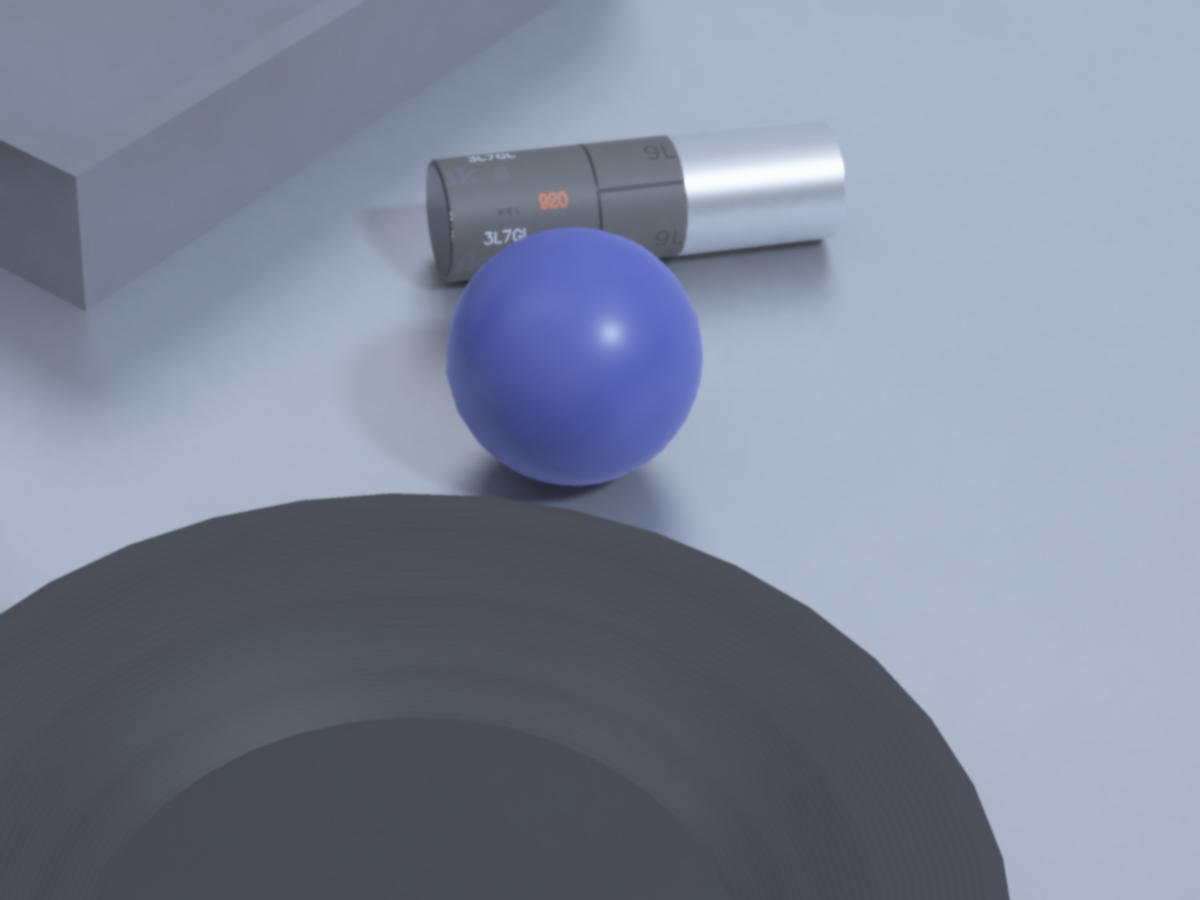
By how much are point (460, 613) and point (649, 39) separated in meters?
0.182

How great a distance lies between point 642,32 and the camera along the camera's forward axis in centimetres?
55.1

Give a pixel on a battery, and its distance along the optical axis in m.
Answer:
[642, 193], 0.477 m

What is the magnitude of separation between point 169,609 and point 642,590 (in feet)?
0.220

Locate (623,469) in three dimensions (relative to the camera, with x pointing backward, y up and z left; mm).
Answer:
(-431, -3, -4)

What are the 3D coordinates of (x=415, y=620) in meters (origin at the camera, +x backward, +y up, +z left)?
(-0.401, -0.024, 0.026)

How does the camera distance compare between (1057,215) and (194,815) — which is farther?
(1057,215)

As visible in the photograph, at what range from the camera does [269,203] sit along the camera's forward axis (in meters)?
0.499

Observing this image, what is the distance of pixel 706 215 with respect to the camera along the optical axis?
1.577 ft

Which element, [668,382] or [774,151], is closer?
[668,382]

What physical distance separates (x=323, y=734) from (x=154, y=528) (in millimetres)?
55

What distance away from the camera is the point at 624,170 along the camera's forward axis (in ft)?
1.566

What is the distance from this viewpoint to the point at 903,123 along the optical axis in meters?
0.531

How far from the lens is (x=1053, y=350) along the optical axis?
478 millimetres

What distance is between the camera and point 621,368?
0.418 metres

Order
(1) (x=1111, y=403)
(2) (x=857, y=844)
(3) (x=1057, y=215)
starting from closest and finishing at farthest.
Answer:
(2) (x=857, y=844) → (1) (x=1111, y=403) → (3) (x=1057, y=215)

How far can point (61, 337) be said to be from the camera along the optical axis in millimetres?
466

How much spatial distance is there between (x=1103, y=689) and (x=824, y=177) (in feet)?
0.374
